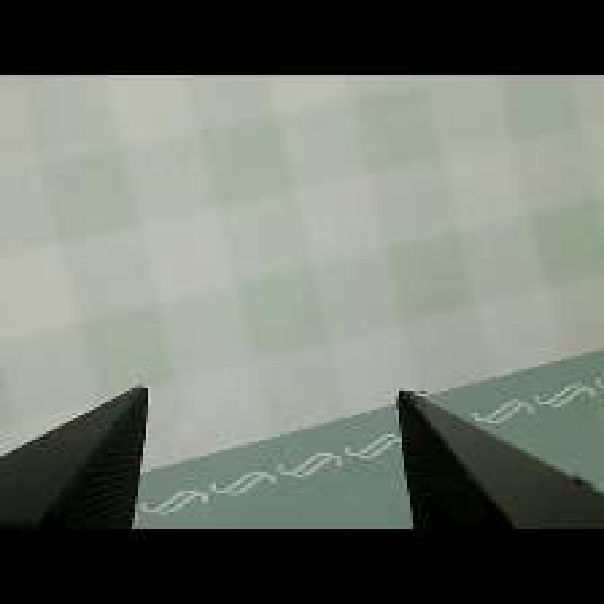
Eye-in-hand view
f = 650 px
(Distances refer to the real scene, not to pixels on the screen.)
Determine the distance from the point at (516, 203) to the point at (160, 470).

0.223 metres

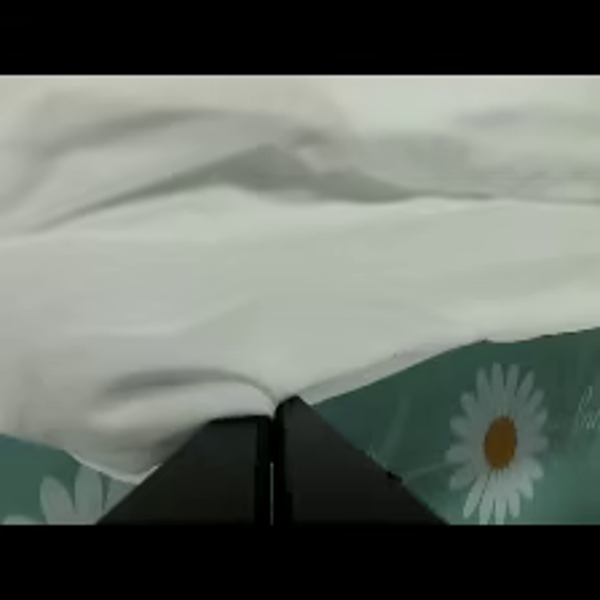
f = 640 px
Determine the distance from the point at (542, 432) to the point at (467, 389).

0.099 metres

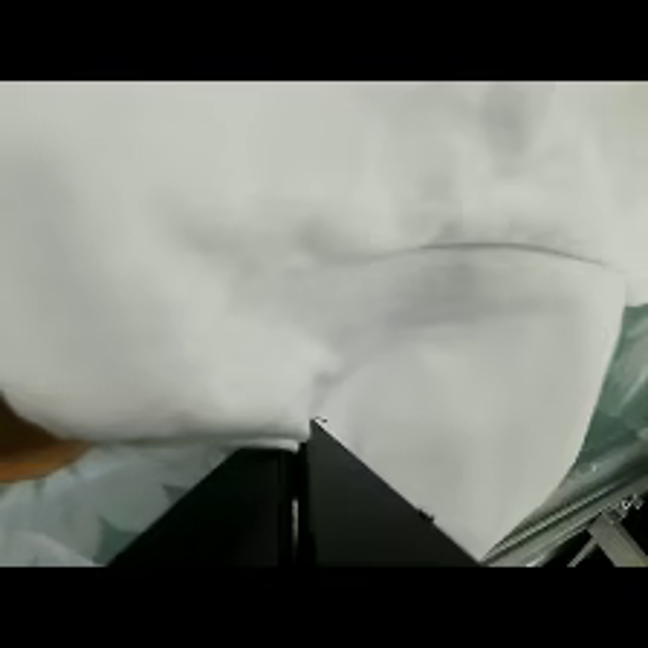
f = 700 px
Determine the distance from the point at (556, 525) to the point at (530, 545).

0.023 metres

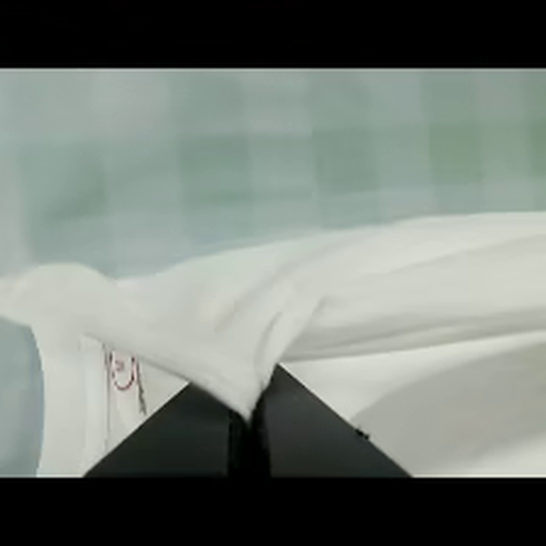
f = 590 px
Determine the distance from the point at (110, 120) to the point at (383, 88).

0.160 metres

